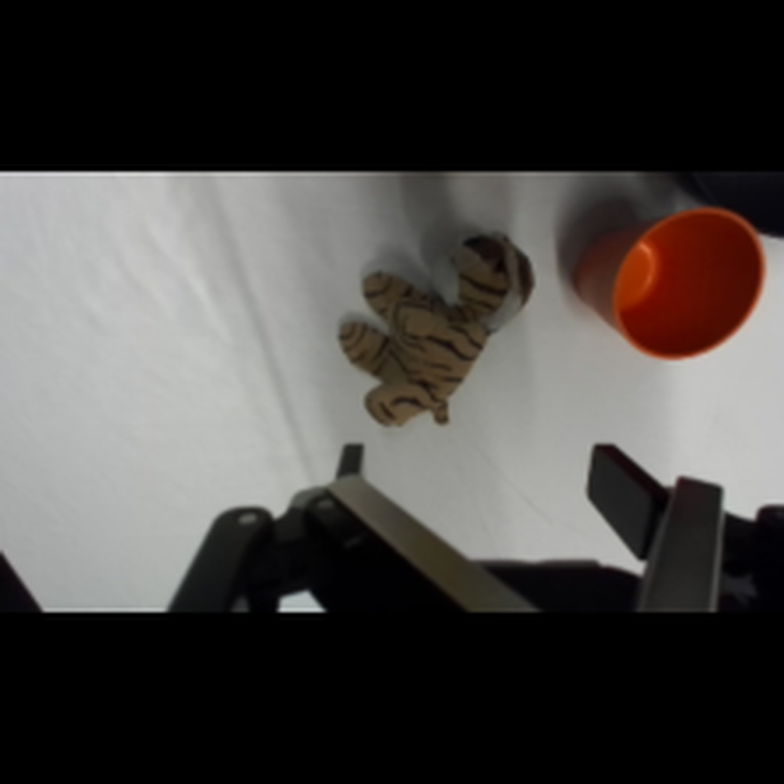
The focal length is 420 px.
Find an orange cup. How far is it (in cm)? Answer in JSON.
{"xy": [680, 288], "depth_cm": 27.7}
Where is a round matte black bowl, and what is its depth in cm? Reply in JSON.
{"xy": [757, 197], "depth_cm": 27.6}
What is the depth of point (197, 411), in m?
0.343
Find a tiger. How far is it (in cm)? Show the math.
Pixel: (432, 348)
Edge pixels: (368, 406), (484, 235)
Size in pixels = √((484 − 368)² + (406 − 235)²) = 207 px
Actual size ≈ 12.5 cm
Distance = focal length × actual size / size in pixels = 420 × 12.5 / 207 = 25.4 cm
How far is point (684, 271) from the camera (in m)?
0.275
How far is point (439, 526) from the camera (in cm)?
37.9
